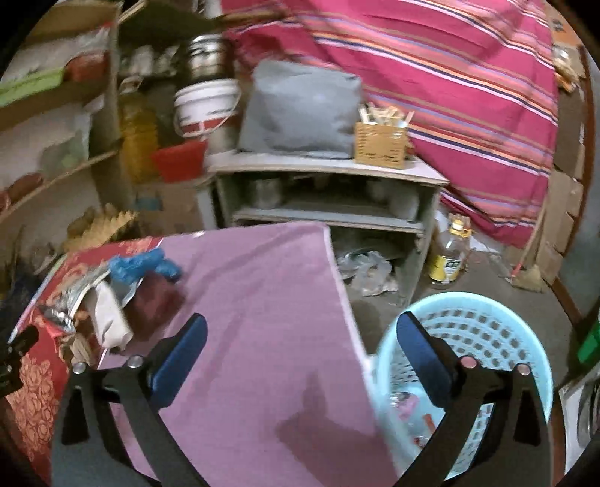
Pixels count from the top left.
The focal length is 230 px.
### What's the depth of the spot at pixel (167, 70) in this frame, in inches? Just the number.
29.5

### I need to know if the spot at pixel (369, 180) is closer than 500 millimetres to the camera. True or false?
False

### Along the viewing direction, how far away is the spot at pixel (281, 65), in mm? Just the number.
632

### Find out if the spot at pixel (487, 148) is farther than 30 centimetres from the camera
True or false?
True

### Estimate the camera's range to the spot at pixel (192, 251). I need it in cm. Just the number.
39.0

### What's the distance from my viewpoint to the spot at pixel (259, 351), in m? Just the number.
0.229

